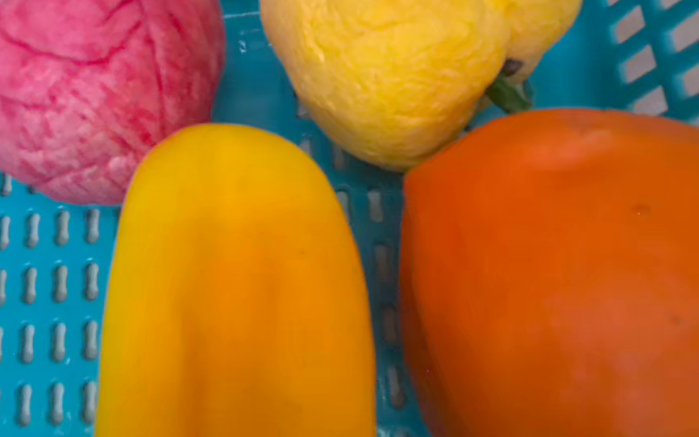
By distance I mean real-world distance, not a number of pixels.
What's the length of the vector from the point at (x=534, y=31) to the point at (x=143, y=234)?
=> Approx. 8.5 centimetres
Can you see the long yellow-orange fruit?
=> Yes
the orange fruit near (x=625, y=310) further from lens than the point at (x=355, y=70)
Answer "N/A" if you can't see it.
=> No
